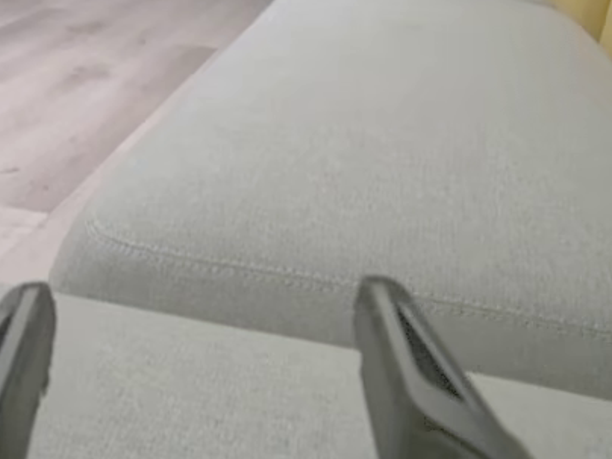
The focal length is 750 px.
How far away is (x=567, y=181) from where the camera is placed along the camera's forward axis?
0.626 m

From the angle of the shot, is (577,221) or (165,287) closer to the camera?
(165,287)

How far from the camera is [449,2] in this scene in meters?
1.274

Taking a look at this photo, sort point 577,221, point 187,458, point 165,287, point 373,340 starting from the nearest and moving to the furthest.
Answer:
point 373,340 → point 187,458 → point 165,287 → point 577,221

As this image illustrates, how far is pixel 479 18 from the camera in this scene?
1180 mm

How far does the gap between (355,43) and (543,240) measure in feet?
1.589

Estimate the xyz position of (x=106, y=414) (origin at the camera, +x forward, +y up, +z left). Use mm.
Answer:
(294, -76, 81)

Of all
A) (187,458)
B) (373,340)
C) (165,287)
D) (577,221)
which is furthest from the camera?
(577,221)

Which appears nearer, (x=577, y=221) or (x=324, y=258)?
(x=324, y=258)

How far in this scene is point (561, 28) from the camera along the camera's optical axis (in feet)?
4.019

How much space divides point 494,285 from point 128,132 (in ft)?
4.117

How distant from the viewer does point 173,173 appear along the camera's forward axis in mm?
587

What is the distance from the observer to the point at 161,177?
1.901ft

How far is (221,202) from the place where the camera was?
55.3cm

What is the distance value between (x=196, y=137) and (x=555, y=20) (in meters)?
0.854

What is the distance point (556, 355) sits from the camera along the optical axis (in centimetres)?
49.5

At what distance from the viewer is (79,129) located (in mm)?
1613

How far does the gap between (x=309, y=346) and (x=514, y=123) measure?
1.386ft

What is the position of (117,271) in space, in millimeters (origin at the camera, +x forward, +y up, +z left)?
(518, -30, 135)

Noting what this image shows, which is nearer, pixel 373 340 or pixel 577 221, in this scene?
pixel 373 340

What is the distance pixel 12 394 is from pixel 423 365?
0.164ft

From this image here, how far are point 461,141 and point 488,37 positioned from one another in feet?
1.485

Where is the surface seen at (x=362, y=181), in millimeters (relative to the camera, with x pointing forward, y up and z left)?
(586, 37, -42)
